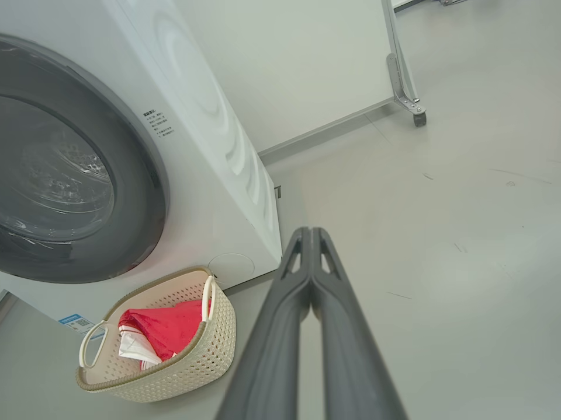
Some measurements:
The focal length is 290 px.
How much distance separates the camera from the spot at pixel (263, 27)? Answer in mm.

That's 932 millimeters.

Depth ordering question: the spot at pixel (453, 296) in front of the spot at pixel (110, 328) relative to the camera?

yes

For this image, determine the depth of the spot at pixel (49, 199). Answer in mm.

584 millimeters from the camera.

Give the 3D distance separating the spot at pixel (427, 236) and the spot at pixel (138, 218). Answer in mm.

About 586 millimeters.

